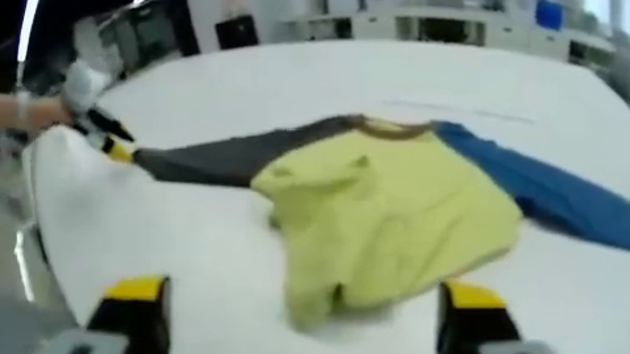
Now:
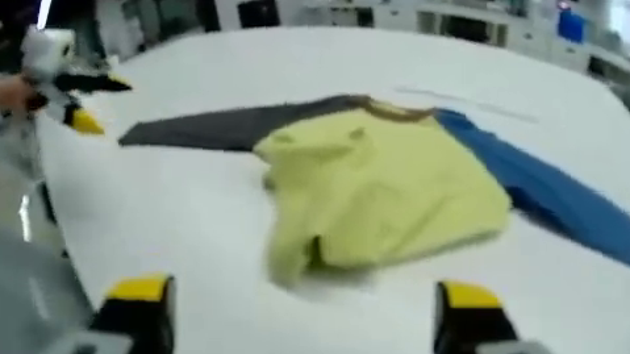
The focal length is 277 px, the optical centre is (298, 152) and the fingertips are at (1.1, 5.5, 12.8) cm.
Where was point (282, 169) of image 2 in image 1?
[285, 205]
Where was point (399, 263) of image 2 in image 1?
[417, 293]
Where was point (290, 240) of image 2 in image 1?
[306, 284]
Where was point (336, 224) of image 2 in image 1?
[351, 262]
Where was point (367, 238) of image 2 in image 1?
[385, 273]
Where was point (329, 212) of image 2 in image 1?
[342, 249]
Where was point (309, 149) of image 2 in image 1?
[312, 182]
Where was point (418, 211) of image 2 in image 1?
[432, 236]
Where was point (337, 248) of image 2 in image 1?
[356, 288]
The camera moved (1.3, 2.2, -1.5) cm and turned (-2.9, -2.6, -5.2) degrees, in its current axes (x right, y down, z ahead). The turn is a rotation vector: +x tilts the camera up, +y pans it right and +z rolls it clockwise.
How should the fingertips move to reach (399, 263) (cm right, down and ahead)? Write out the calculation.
In image 1: (417, 293)
Lens distortion: too large to triangulate
Depth ≈ 20.9 cm
Right of the camera ≈ 8.5 cm
Down from the camera ≈ 9.4 cm
Offset = (right, down, depth) − fingertips = (8.5, 9.4, 20.9) − (1.1, 5.5, 12.8) = (7.4, 3.9, 8.1) cm
Is that point where the fingertips would close? no
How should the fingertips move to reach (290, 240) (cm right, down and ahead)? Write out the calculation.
In image 1: (306, 284)
Lens distortion: too large to triangulate
Depth ≈ 20.4 cm
Right of the camera ≈ -0.6 cm
Down from the camera ≈ 6.7 cm
Offset = (right, down, depth) − fingertips = (-0.6, 6.7, 20.4) − (1.1, 5.5, 12.8) = (-1.7, 1.2, 7.6) cm
Is that point where the fingertips would close? no
